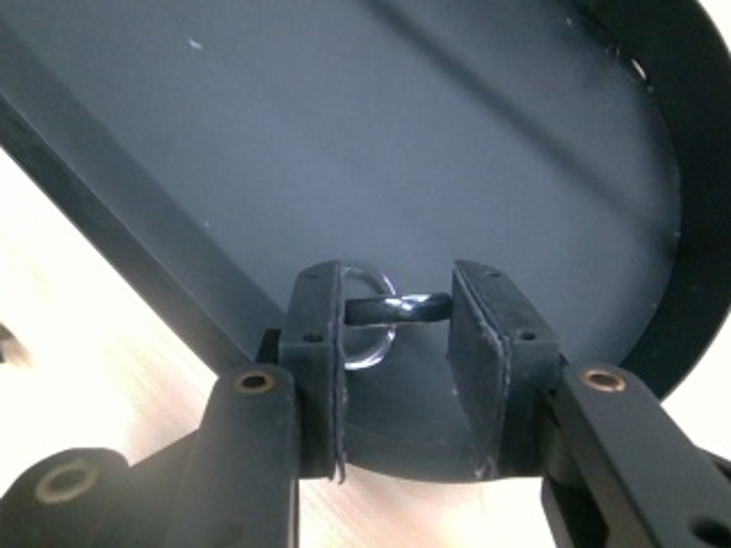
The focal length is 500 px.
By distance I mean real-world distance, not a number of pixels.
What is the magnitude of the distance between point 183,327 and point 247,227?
0.04 metres

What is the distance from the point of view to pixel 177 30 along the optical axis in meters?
0.16

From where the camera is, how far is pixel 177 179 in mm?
155

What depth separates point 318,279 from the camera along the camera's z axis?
0.10 meters

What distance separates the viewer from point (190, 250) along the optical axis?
0.501ft

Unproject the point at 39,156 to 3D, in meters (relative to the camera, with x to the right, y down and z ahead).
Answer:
(-0.104, -0.038, 0.154)

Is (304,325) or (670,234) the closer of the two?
(304,325)

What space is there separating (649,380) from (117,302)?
0.503ft

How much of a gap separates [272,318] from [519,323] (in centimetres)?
8.8

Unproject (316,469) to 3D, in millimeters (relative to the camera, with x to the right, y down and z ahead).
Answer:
(-8, 32, 80)

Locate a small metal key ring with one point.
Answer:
(373, 318)

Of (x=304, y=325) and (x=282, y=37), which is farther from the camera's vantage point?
(x=282, y=37)

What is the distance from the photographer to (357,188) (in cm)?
15.4

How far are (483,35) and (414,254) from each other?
0.240 ft

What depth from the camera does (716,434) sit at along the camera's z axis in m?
0.15

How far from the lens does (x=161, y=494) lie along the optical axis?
6.1 centimetres

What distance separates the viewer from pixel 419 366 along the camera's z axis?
15.0cm
